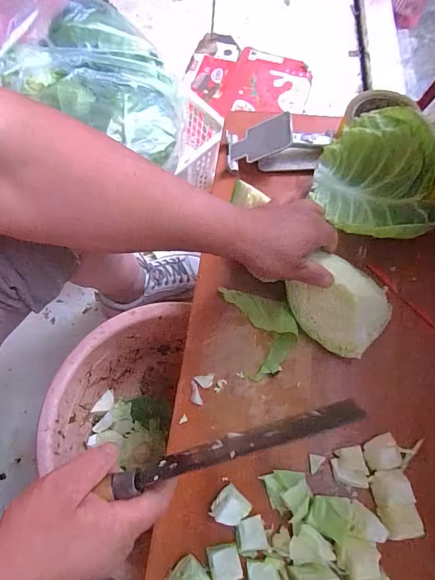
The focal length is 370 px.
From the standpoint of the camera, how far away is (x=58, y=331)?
72.6cm

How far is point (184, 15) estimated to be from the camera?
1.10 metres

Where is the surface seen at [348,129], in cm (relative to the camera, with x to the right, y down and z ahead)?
(16.9, -20.7, 52.5)

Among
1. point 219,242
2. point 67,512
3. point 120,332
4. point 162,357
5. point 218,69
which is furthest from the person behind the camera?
point 218,69

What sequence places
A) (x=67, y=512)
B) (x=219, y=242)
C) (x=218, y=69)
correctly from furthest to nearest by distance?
(x=218, y=69) → (x=219, y=242) → (x=67, y=512)

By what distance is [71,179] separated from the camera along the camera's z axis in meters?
0.26

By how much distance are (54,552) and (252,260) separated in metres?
0.28

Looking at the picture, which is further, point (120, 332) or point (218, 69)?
point (218, 69)

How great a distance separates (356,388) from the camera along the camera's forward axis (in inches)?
17.36

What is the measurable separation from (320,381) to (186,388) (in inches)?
6.34

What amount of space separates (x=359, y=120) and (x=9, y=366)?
2.374 feet

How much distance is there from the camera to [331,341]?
17.49 inches

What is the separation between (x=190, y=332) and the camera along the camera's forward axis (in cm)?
46.6

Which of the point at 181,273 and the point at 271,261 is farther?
the point at 181,273

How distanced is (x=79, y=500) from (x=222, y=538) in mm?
213

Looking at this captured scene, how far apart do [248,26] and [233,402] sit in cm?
111.2

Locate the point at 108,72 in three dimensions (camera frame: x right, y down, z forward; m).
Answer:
(-0.179, -0.345, 0.611)

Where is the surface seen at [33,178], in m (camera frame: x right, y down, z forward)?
(-0.128, -0.075, 0.249)

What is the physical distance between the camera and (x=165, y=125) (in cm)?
58.6

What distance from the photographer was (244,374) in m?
0.44

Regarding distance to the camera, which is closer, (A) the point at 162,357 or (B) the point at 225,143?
(B) the point at 225,143

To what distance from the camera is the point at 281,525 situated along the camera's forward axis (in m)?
0.38

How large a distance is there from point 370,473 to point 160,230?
13.10 inches
